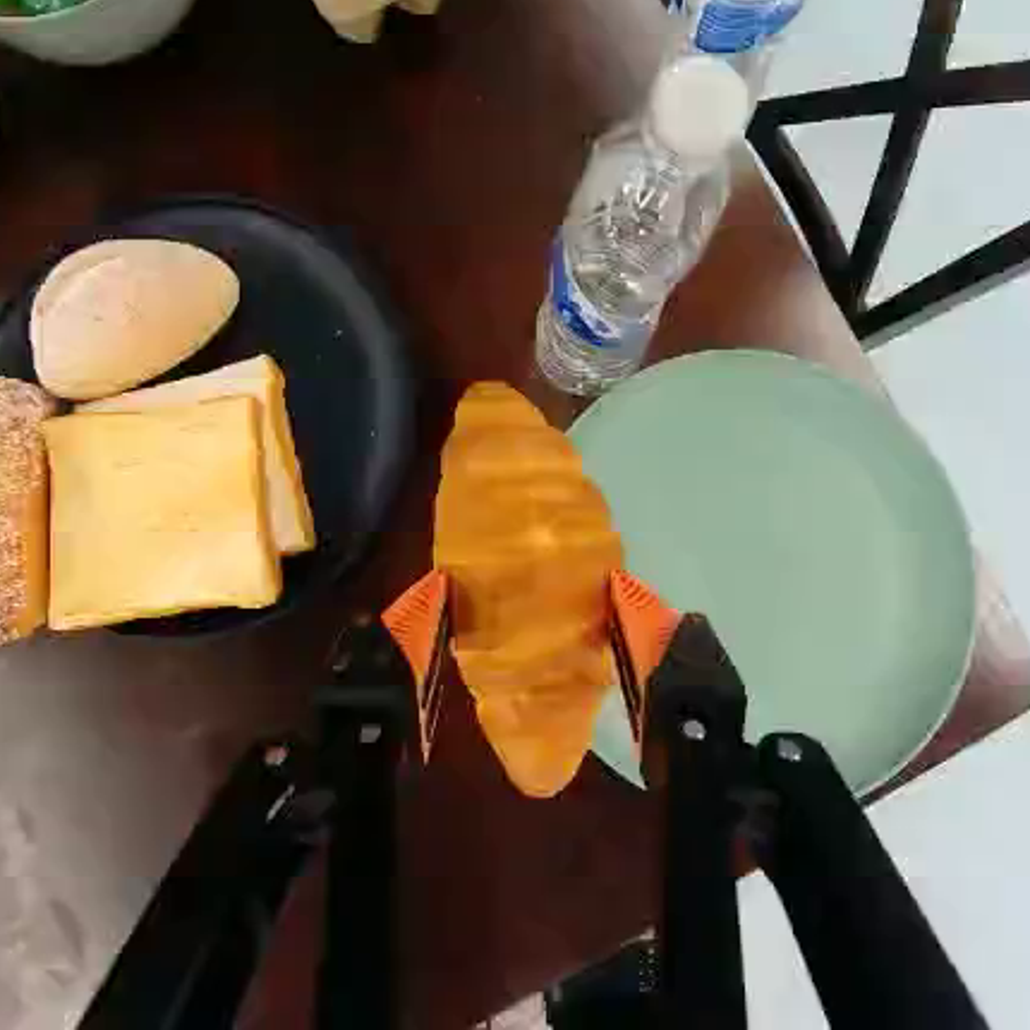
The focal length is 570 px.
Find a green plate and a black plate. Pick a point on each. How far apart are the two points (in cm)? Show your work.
Green plate: pixel (779, 504), depth: about 33.3 cm
Black plate: pixel (310, 310), depth: about 34.0 cm
Offset in the image plane: about 30.0 cm
Depth offset = 34.0 - 33.3 = 0.7 cm
Total distance = sqrt(offset in the image plane^2 + depth offset^2) = sqrt(30.0^2 + 0.7^2) = 30.0 cm
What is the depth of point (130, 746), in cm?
31.2
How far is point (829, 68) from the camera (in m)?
1.172
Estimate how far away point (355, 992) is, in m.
0.080
